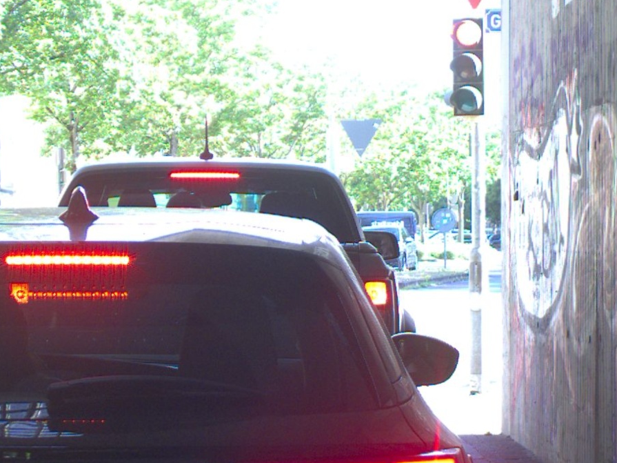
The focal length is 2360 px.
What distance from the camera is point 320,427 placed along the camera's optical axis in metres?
4.53

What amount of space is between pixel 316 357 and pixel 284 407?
151 millimetres

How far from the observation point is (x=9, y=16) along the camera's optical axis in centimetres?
5357

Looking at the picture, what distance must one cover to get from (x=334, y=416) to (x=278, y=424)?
0.38 ft

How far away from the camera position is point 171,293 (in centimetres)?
484

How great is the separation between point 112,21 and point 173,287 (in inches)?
2034

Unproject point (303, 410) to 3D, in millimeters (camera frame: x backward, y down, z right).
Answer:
(-4533, 341, -10)

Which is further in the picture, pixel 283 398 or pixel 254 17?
pixel 254 17

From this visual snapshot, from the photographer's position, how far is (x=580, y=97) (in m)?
13.2

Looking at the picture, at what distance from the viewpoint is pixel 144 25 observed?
186ft

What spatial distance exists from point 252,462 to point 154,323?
1.49ft

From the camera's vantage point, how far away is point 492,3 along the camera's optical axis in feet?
64.5

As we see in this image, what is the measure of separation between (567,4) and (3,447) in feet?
32.0

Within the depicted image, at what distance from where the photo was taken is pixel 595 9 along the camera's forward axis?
41.7 ft

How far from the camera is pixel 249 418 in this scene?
14.6ft

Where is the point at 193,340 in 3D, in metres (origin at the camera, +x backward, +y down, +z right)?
(-4.67, 0.21, -0.23)

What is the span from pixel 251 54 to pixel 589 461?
65614 millimetres

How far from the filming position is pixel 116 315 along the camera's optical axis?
476cm

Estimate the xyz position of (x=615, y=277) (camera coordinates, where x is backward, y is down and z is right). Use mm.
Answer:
(-11971, 233, 1558)

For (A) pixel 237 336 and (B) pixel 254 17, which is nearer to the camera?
(A) pixel 237 336
